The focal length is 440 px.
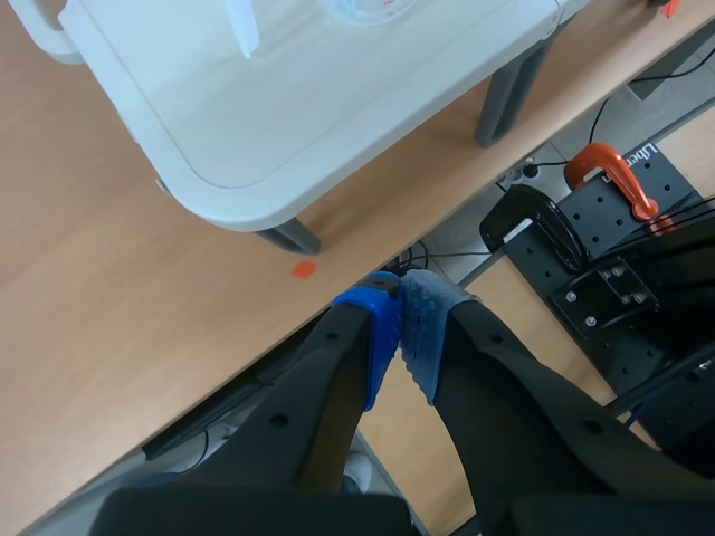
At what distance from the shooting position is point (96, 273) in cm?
53.7

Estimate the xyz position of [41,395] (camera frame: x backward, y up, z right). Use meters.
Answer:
(-0.525, -0.144, -0.386)

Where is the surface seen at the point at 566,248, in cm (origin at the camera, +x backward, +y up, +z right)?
(-44.6, 2.9, 21.0)

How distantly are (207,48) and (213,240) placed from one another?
0.264 metres

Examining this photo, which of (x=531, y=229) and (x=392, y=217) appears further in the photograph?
(x=392, y=217)

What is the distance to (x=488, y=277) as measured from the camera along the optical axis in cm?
47.3

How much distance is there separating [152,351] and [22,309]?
179 mm

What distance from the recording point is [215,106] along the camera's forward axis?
291 mm

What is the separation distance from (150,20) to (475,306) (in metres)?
0.321

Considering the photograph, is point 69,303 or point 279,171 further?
point 69,303

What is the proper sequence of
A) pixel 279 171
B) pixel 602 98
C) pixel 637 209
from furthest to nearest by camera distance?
pixel 602 98 → pixel 637 209 → pixel 279 171

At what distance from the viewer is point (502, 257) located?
0.475 m

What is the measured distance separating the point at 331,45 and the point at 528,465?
290 millimetres

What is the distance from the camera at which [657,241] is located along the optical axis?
0.338 metres

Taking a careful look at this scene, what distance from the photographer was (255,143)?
0.286 m

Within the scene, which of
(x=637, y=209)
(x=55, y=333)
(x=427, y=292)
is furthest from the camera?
(x=55, y=333)

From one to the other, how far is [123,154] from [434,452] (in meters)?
0.515

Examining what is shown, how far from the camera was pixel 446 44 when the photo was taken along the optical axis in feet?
0.920

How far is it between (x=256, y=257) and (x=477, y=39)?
33.5 centimetres

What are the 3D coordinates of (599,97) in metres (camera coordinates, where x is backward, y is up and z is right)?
(-0.488, 0.201, 0.267)

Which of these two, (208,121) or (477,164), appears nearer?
(208,121)

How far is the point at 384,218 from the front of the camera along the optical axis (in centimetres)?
50.2

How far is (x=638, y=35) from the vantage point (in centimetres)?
49.0
